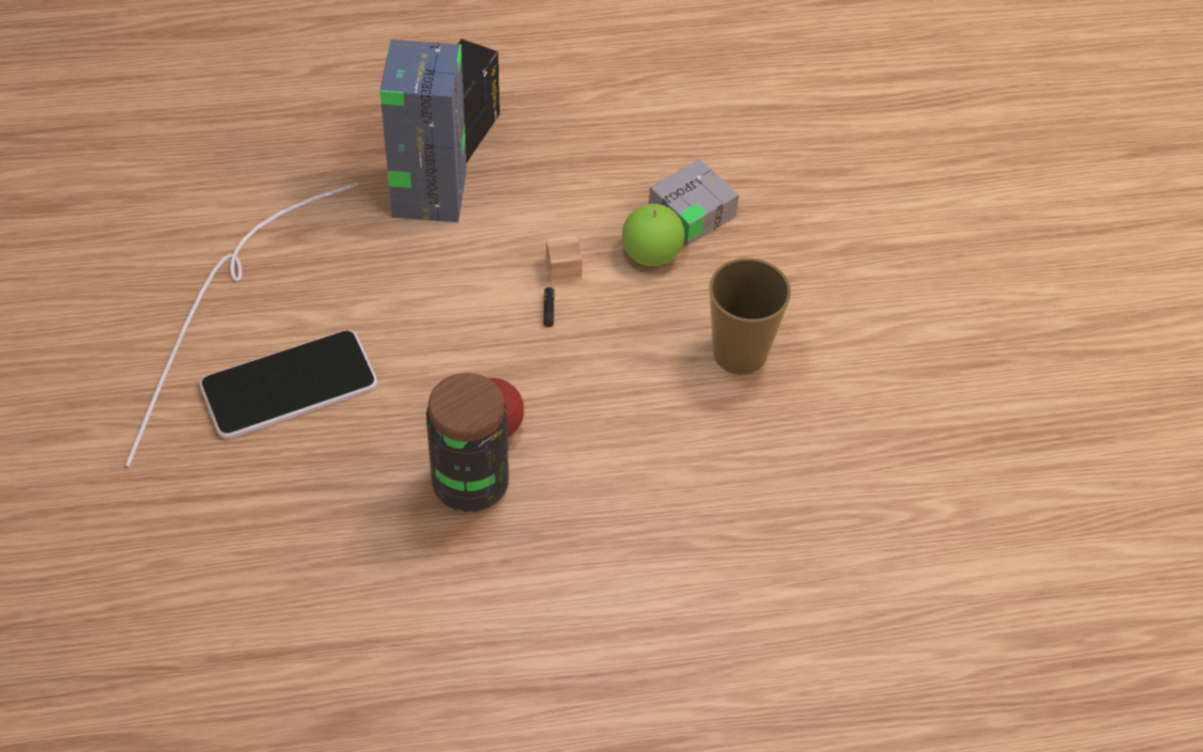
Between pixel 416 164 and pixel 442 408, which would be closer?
pixel 442 408

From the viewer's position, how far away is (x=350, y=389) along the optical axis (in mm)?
1710

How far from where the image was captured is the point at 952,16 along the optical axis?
205.7 centimetres

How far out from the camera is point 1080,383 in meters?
1.751

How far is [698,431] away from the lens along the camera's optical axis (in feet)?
5.587

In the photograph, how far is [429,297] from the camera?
1.790 m

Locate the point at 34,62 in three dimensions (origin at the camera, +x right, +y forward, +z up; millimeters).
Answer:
(-633, 1968, 350)

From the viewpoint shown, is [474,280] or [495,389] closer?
[495,389]

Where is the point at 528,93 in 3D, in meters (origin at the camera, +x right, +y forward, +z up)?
(-0.081, 1.963, 0.314)

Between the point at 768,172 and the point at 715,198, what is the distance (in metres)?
0.101

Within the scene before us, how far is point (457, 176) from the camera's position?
1802 mm

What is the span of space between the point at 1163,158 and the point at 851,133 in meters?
0.342

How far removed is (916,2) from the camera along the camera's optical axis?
81.49 inches

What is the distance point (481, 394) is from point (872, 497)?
1.278ft

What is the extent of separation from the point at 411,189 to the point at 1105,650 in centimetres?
81.5

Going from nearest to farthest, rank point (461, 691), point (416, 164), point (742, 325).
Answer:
point (461, 691) < point (742, 325) < point (416, 164)

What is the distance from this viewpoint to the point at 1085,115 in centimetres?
197.0
